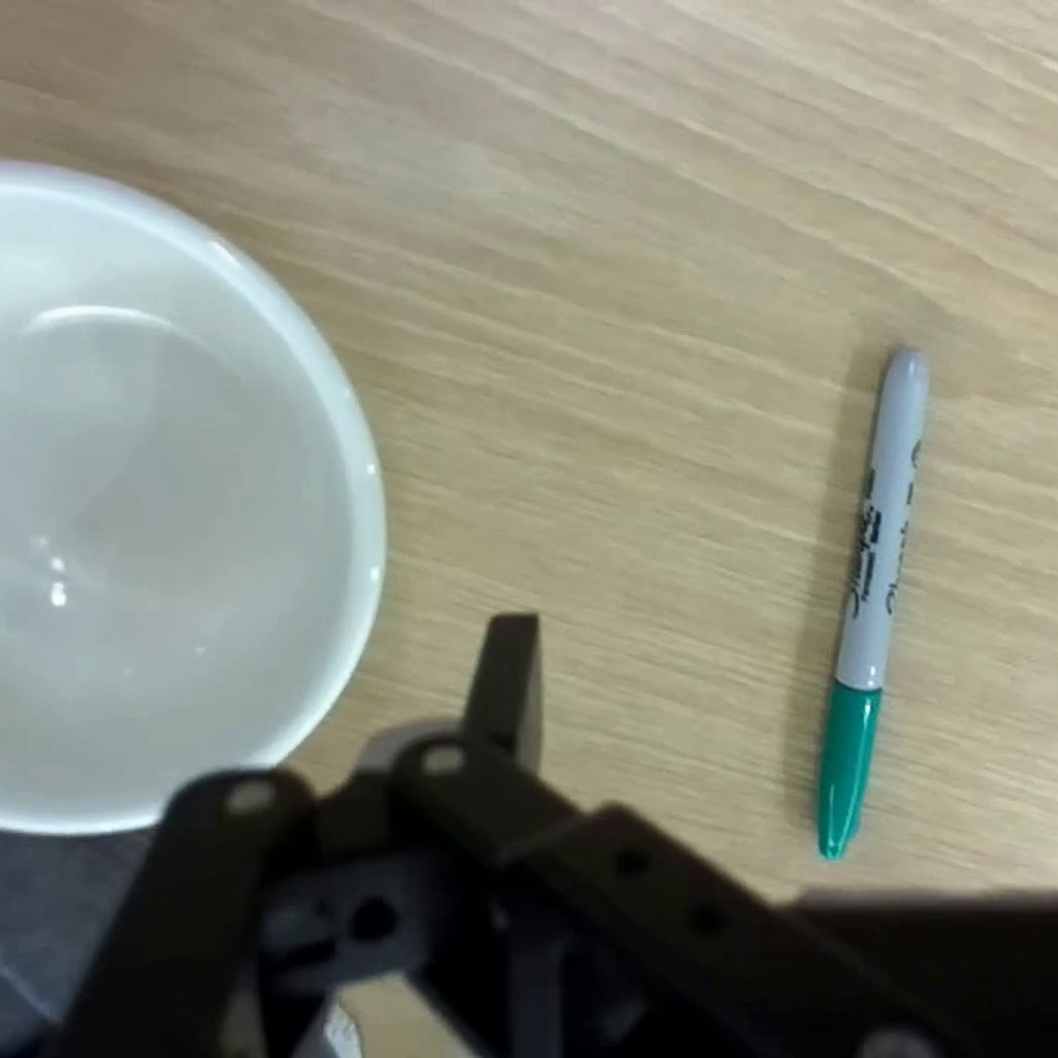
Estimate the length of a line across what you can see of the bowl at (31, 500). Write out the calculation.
Actual size: about 13.0 cm
Edge pixels: (32, 165), (32, 833)
Size in the image = 833 - 165 = 668 px
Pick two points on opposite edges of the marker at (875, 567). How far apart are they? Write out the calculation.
Actual size: about 13.3 cm
Edge pixels: (829, 859), (911, 350)
Size in the image = sqrt((911 - 829)^2 + (859 - 350)^2) = 516 px
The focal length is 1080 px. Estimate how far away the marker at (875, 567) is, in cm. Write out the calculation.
Distance = focal length * actual size / size in the image = 1080 * 13.3 / 516 = 27.8 cm
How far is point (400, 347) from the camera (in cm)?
25.3
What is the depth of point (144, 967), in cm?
8.5
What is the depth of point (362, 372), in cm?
25.4
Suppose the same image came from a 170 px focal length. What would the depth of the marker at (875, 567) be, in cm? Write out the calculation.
Distance = focal length * actual size / size in the image = 170 * 13.3 / 516 = 4.4 cm
